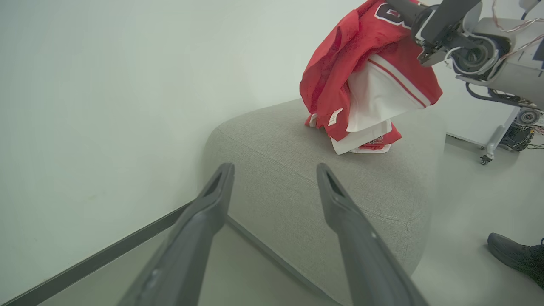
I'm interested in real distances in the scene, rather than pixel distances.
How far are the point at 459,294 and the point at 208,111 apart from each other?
93.2cm

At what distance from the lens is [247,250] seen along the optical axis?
648 millimetres

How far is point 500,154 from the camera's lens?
4.440 ft

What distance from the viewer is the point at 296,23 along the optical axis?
722 millimetres

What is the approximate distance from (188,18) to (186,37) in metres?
0.04

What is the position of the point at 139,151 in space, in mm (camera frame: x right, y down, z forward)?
(-334, -29, 513)

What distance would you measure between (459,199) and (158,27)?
1.31 metres

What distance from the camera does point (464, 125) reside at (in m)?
1.31

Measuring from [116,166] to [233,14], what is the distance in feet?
1.60

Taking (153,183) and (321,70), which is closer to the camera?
(321,70)

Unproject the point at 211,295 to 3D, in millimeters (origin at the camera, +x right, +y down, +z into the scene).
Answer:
(-159, 345, 531)

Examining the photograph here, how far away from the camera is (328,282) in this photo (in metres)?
0.44

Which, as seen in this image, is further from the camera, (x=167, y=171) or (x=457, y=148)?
(x=457, y=148)

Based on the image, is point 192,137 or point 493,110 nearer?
point 192,137

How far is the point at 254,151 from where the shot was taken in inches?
19.19

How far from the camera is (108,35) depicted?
0.37m

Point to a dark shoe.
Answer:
(514, 255)

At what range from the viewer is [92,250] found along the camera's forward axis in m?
0.53
